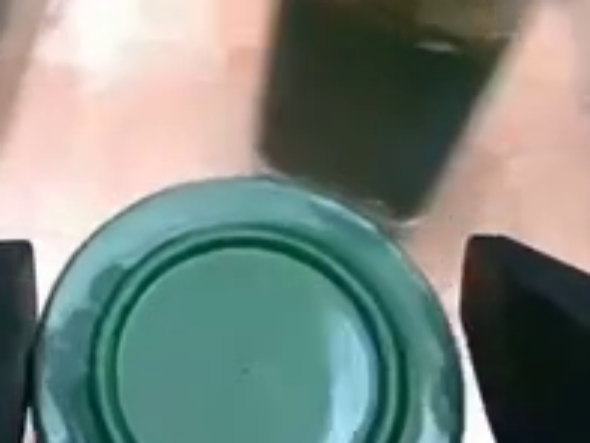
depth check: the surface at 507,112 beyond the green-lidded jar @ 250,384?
Yes.

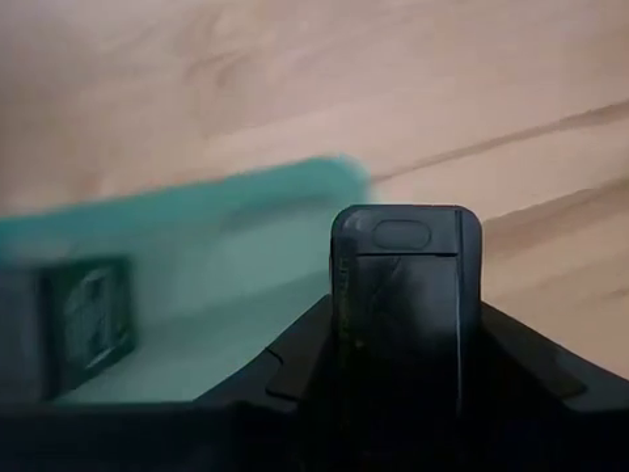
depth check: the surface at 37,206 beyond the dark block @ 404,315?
Yes.

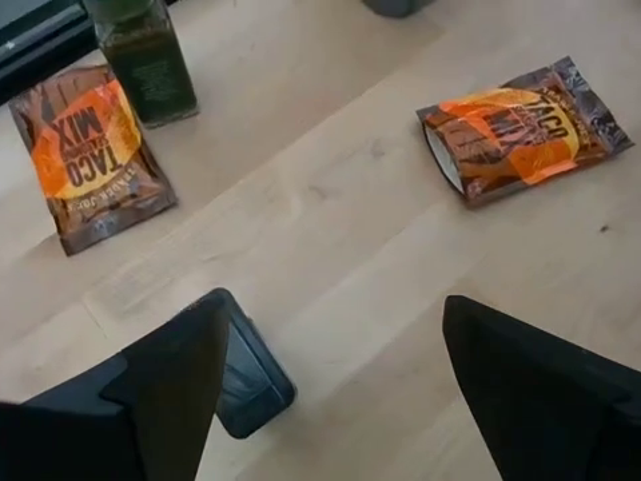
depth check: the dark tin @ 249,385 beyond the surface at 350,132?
No.

